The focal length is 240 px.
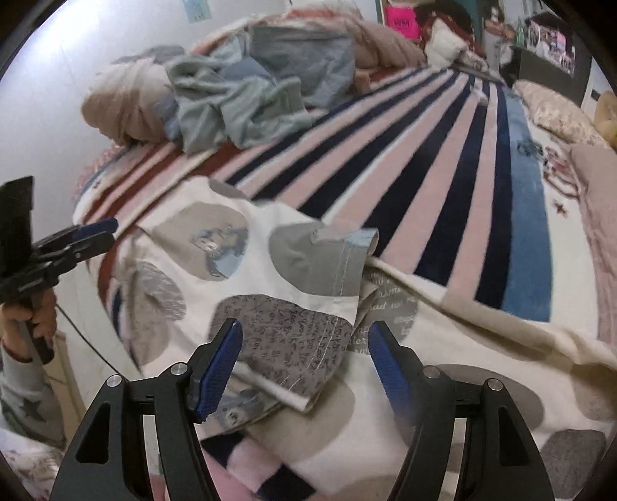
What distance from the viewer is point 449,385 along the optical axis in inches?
2.50

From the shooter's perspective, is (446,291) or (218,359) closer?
(218,359)

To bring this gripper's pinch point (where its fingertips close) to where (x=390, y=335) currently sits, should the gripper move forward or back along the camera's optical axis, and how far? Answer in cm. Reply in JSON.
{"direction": "back", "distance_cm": 2.6}

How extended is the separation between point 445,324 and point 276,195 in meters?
0.227

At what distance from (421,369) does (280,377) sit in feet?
0.278

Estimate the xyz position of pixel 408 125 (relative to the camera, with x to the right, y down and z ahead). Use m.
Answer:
(0.196, -0.252, 0.354)

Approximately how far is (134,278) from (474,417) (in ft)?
0.933

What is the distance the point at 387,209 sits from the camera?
0.779 feet

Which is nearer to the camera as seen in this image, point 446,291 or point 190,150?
point 446,291

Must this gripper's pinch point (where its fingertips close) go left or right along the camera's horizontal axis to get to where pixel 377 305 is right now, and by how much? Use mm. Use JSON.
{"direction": "right", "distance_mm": 54}

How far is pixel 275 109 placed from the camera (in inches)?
14.77

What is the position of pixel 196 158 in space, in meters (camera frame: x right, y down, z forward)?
(-0.198, -0.194, 0.385)

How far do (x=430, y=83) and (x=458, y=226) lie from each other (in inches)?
27.05

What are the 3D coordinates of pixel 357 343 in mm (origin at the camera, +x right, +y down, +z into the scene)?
(38, 57, 157)

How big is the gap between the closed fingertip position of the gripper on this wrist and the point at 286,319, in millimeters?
31

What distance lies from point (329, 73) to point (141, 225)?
1.628 ft

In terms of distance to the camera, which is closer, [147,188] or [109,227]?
[109,227]

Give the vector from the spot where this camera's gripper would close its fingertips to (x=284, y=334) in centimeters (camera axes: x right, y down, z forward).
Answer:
(-1.3, 1.1, 2.2)

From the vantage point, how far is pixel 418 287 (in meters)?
0.157

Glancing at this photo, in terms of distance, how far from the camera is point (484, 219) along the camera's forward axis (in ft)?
0.686

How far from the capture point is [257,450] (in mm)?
129

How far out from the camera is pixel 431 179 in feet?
0.842

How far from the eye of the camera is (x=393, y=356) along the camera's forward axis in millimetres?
86

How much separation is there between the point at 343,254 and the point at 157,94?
599 millimetres

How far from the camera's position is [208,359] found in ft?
0.261

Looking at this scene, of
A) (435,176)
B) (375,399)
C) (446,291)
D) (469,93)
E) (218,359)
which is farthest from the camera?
(469,93)

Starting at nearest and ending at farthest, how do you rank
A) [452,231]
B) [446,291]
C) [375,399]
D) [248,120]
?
[375,399]
[446,291]
[452,231]
[248,120]
